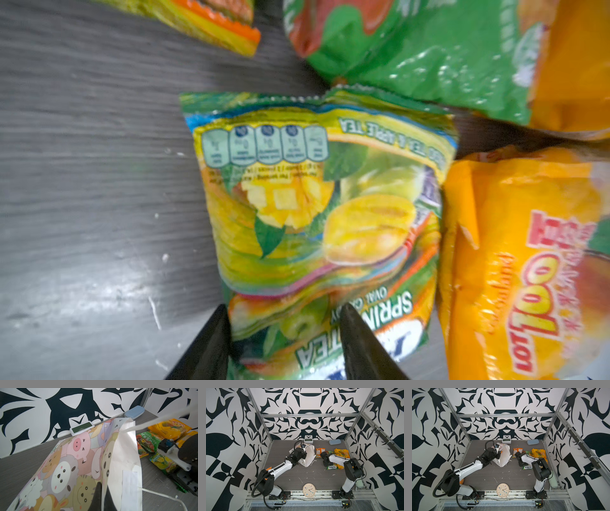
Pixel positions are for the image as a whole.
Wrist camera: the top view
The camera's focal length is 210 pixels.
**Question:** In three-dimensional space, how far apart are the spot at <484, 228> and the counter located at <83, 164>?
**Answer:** 17.8 cm

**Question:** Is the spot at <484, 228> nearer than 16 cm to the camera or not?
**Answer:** yes

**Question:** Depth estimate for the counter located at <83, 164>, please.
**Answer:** 7.4 cm

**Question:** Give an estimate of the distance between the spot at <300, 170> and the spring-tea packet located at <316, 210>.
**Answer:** 1.5 cm

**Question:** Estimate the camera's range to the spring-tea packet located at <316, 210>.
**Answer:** 7.8 cm

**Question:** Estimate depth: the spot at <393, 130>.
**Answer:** 8.9 cm

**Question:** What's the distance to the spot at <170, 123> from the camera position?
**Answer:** 8.1 cm

